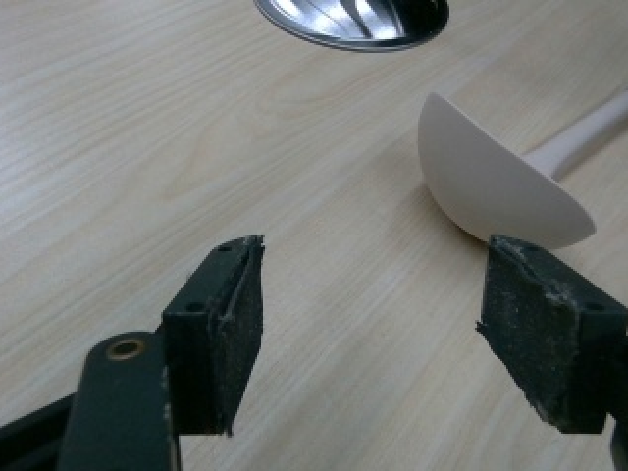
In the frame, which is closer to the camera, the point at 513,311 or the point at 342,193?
the point at 513,311

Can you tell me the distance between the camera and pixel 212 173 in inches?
8.23

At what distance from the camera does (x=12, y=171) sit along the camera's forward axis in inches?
7.87

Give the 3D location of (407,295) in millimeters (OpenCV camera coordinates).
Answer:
(39, 25, 178)

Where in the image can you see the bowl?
(360, 18)

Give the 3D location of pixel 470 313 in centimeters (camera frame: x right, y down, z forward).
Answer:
(6.6, 3.3, 17.5)

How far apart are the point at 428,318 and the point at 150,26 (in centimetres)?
25.3

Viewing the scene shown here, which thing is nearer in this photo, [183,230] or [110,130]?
[183,230]

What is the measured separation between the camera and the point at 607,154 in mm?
245

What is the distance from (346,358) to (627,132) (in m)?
0.241

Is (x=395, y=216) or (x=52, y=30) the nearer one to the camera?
(x=395, y=216)

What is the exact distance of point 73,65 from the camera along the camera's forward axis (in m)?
0.249

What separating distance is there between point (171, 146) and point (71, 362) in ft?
0.365

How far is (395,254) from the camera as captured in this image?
0.190m

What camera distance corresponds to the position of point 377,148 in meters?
0.230

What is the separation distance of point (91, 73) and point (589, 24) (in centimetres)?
38.2

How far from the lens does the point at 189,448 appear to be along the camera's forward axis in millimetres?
138

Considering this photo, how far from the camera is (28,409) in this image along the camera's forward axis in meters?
0.142
